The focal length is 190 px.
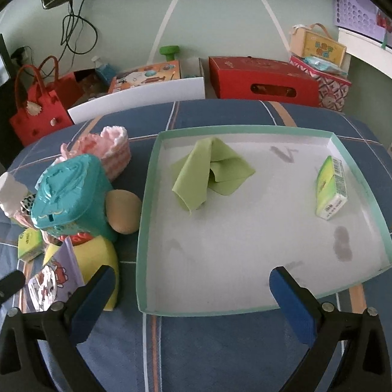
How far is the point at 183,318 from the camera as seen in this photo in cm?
14.2

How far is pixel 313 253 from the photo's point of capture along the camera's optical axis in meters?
0.163

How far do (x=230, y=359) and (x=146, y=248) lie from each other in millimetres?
133

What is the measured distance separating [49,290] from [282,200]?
0.845 ft

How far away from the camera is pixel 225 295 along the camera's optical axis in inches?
5.93

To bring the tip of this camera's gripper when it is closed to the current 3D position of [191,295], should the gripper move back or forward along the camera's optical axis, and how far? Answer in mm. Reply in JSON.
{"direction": "forward", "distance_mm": 28}

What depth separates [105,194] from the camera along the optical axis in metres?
0.177

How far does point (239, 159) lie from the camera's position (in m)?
0.224

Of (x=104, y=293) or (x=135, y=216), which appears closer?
(x=104, y=293)

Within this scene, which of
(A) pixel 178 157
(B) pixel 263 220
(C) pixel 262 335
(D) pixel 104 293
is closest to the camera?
(D) pixel 104 293

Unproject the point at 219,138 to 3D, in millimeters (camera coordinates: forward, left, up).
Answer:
(267, -35, 87)

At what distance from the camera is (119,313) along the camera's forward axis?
0.145m

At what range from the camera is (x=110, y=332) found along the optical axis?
5.18 inches

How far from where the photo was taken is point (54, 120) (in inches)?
17.30

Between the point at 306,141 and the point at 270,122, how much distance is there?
0.264 ft

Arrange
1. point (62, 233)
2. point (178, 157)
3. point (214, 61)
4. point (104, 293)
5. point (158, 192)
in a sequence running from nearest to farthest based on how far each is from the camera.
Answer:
1. point (104, 293)
2. point (62, 233)
3. point (158, 192)
4. point (178, 157)
5. point (214, 61)

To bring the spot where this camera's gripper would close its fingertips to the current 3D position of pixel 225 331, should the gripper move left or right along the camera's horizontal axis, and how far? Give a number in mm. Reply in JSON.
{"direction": "right", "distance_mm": 30}

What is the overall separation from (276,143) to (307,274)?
0.650 feet

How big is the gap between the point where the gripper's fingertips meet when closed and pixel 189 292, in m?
0.050

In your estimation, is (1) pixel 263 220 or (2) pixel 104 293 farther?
(1) pixel 263 220

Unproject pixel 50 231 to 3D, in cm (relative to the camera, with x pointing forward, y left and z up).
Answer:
(14.2, 14.7, -3.2)

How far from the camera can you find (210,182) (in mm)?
225

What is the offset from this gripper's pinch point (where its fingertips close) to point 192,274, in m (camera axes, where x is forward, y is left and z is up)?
(0.040, 0.000, -0.026)

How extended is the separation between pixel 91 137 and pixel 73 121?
37.8cm

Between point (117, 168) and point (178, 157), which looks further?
point (178, 157)

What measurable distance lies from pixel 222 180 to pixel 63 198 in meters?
0.175

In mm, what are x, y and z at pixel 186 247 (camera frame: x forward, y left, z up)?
(182, 9, -52)
